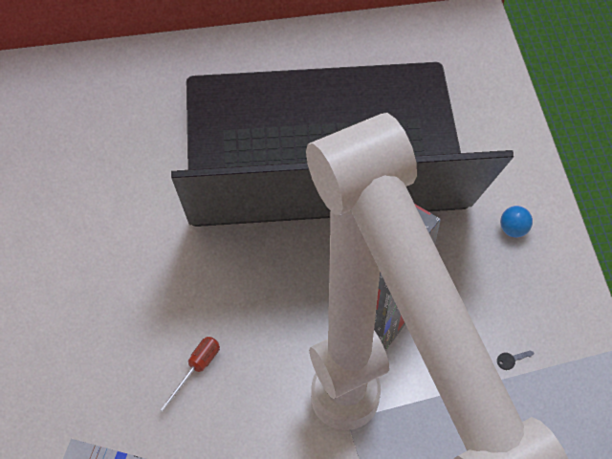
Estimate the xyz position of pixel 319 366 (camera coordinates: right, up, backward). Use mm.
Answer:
(14, -142, -1005)

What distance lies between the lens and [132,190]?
1.26m

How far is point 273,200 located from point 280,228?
0.10 m

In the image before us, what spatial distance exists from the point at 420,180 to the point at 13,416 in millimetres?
529

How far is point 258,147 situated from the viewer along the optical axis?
50.42 inches

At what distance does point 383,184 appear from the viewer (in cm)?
71.4

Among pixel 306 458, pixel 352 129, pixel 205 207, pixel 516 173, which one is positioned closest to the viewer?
pixel 352 129

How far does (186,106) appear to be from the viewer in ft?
4.33

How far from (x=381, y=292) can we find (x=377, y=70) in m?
0.45

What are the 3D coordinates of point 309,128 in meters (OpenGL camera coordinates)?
(0.004, 0.135, -1.298)

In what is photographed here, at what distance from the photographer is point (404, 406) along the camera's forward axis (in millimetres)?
1100

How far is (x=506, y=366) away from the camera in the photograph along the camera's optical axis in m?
1.13

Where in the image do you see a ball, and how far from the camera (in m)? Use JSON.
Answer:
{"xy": [516, 221], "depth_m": 1.194}

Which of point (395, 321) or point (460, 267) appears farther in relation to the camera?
point (460, 267)

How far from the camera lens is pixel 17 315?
1.16 meters

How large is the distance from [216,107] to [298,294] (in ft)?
0.99

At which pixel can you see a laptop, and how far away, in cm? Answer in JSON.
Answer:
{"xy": [306, 115], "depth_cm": 131.2}

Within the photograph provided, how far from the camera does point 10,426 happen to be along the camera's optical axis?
1086mm

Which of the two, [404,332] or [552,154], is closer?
[404,332]
